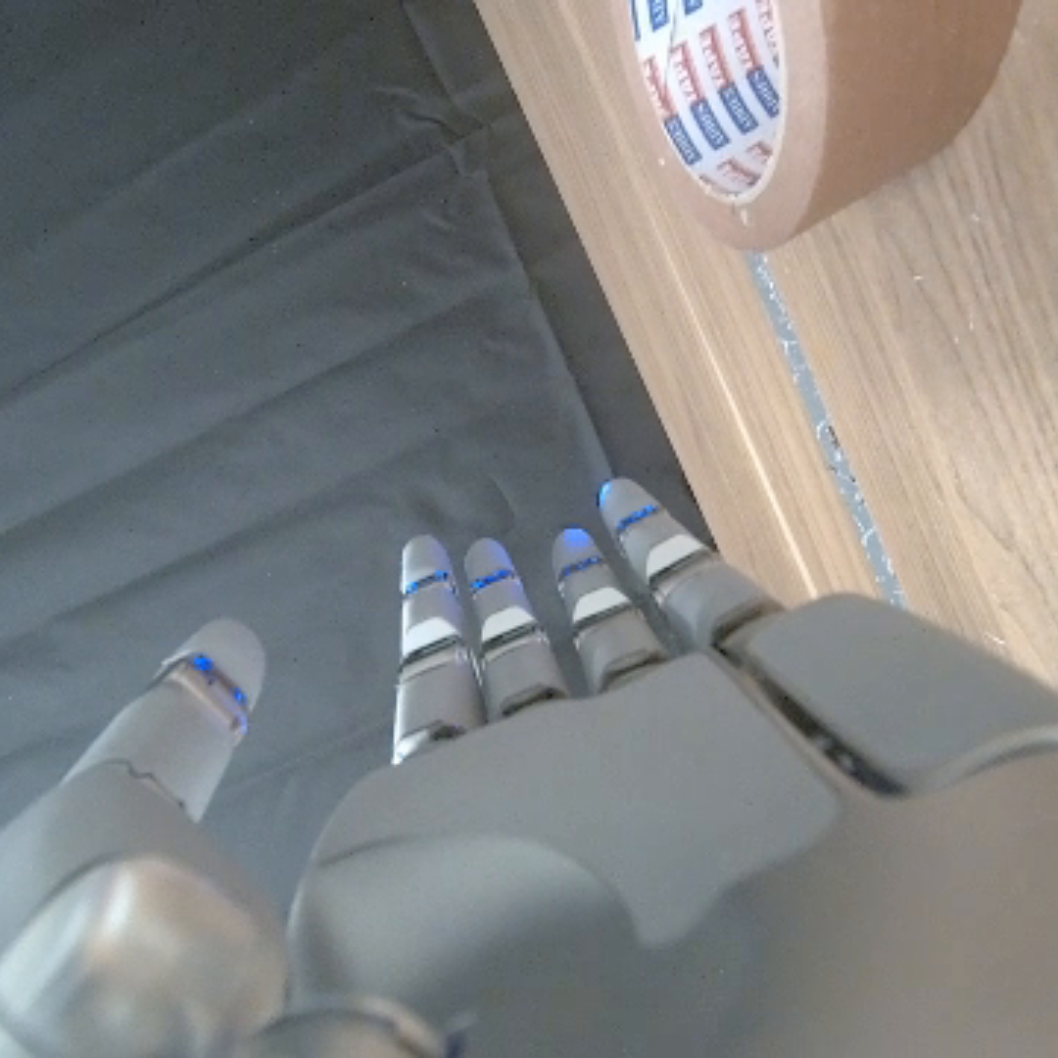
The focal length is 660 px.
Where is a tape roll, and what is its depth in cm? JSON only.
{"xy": [806, 92], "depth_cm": 14.6}
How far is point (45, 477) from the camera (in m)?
0.575
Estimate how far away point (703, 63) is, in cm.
21.3
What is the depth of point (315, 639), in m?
0.607
